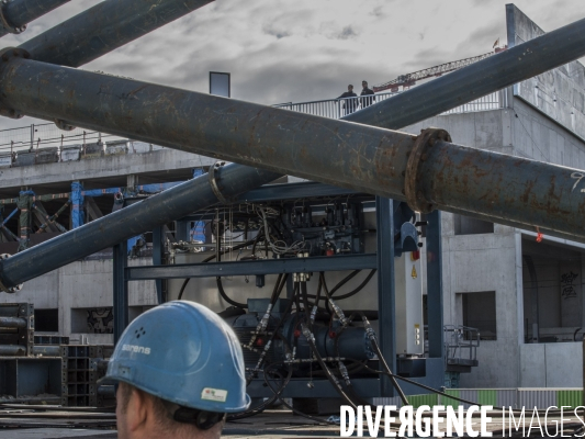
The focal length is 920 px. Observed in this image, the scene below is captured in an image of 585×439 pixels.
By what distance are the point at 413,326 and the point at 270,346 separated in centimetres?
216

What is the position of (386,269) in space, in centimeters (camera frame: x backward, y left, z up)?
(-1214, -125, -66)

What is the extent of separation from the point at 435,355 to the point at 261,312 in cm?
273

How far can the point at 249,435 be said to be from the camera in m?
9.28

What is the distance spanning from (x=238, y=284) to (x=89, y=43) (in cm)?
669

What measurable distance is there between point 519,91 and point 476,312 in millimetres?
10481

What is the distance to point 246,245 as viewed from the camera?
13.8m

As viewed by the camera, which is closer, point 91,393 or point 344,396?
point 344,396

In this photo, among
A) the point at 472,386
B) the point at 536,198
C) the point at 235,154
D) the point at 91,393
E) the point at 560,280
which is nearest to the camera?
the point at 536,198

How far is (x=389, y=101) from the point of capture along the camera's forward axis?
922 centimetres

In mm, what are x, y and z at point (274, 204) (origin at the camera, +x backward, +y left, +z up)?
(-13470, 258, 218)

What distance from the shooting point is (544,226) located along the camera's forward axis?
5318 mm

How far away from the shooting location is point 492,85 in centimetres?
828

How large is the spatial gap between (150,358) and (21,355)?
19164 millimetres

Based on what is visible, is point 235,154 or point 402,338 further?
point 402,338

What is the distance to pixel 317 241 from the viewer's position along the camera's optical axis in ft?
42.9

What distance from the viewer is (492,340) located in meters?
33.4

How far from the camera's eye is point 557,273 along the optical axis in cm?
4167

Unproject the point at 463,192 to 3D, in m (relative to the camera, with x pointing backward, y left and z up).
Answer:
(-5.41, -1.01, 0.16)

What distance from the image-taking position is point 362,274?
13066 millimetres

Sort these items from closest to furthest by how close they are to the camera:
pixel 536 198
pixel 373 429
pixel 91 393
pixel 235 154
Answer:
1. pixel 536 198
2. pixel 235 154
3. pixel 373 429
4. pixel 91 393

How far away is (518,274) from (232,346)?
105ft

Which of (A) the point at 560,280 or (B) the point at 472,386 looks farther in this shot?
(A) the point at 560,280
